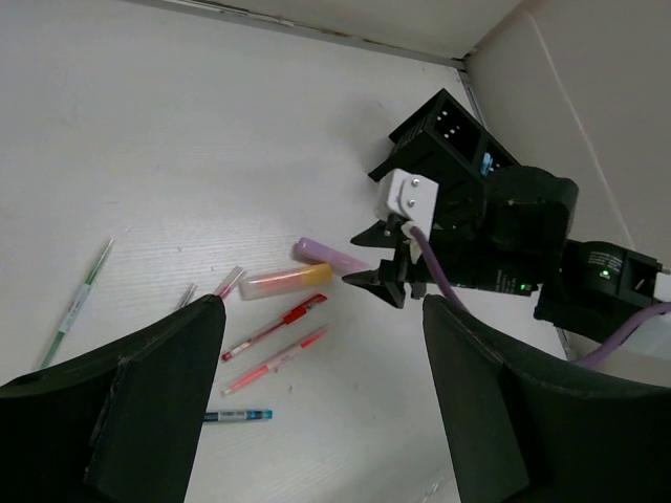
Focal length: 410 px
Would a straight-line move of 65 centimetres from the gripper's fingertips be enough to reach the green pen at (66,324)? (Y/N)
Y
i'm wondering: would 20 centimetres forward take the fingertips past the purple highlighter at (308,248)? (Y/N)
N
When the purple highlighter at (308,248) is moved to the green pen at (66,324), does it go right or left in the photo?
Left
Which direction, right or left, gets the blue pen at (236,418) over to the green pen at (66,324)?
Left
With respect to the picture, does the purple highlighter at (308,248) head down or up to reach the blue pen at (236,418)?
Down
